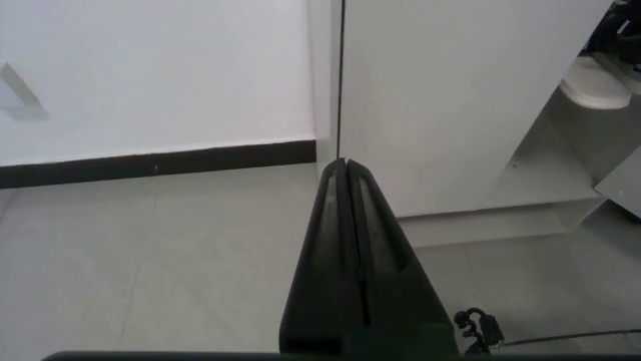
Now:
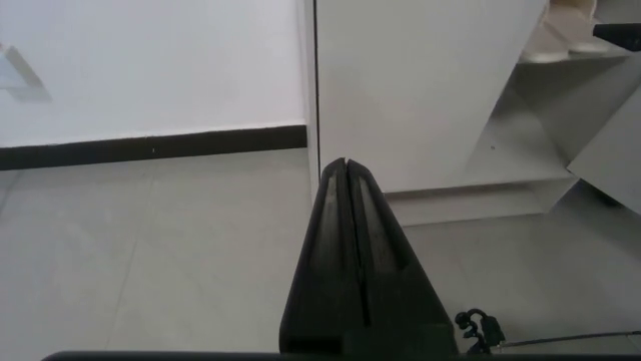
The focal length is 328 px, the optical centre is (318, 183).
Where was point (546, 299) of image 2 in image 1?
[574, 328]
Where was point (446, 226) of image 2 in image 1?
[464, 247]
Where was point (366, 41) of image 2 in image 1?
[395, 67]
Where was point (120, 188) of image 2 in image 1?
[122, 207]
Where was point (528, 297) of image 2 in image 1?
[554, 325]
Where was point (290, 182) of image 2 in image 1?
[301, 200]
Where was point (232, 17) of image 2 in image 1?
[241, 31]
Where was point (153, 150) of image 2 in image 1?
[156, 168]
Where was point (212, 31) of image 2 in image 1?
[219, 46]
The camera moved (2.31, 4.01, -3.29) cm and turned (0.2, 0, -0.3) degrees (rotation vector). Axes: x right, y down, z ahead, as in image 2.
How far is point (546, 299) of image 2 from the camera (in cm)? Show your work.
In image 1: (574, 328)
Lens distortion: small
Without the rotation = (574, 328) rotated by (-0.2, 0, 0.3) degrees = (574, 331)
Parallax in y = 331 - 299 = 32 px
Pixels from centre = 331 - 183 = 148 px
Depth = (focal length · move down - pixels from centre · move ahead) / parallax = (328 · 4.01 - 148 · (-3.29)) / 32 = (1315.28 - (-486.92)) / 32 = 1802.2 / 32 = 56.3 cm
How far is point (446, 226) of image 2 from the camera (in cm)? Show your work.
In image 1: (464, 247)
Lens distortion: small
Without the rotation = (464, 247) rotated by (-0.2, 0, 0.3) degrees = (464, 249)
Parallax in y = 249 - 226 = 23 px
Pixels from centre = 249 - 183 = 66 px
Depth = (focal length · move down - pixels from centre · move ahead) / parallax = (328 · 4.01 - 66 · (-3.29)) / 23 = (1315.28 - (-217.14)) / 23 = 1532.42 / 23 = 66.6 cm
